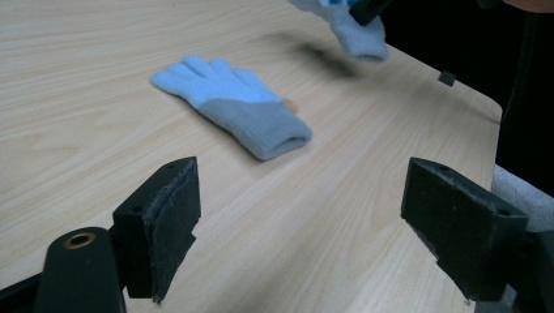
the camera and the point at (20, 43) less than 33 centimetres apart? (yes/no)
yes
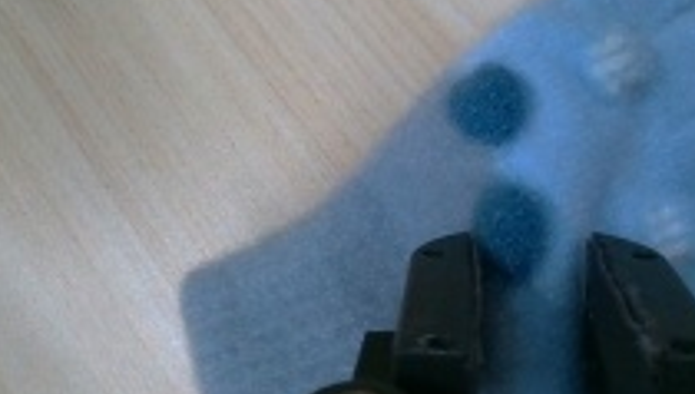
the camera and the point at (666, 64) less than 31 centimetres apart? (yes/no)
yes
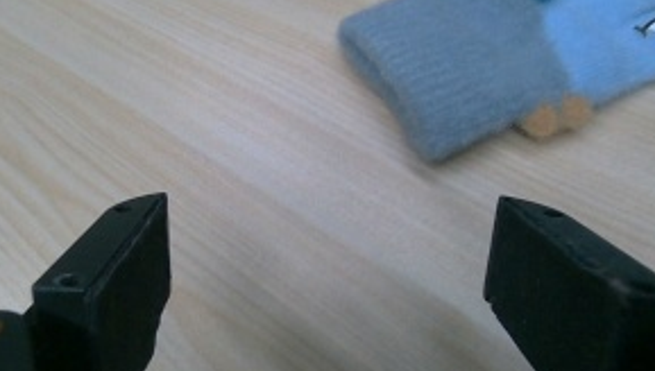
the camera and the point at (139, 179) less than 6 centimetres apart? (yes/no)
no
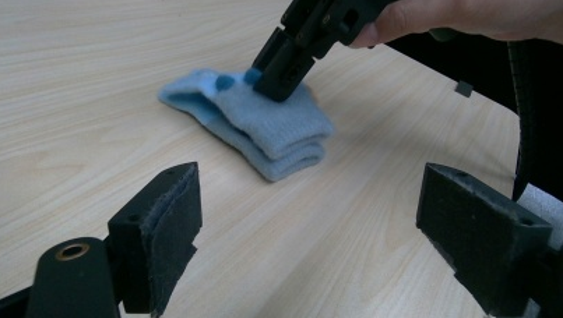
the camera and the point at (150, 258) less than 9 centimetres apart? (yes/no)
yes
